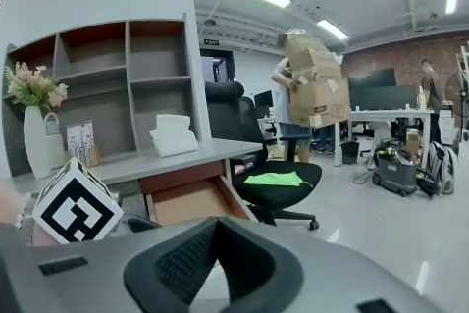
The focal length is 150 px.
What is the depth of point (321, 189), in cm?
133.4
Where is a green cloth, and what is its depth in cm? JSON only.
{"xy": [278, 177], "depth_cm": 75.9}
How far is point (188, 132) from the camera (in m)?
0.385
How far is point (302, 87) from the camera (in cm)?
98.7
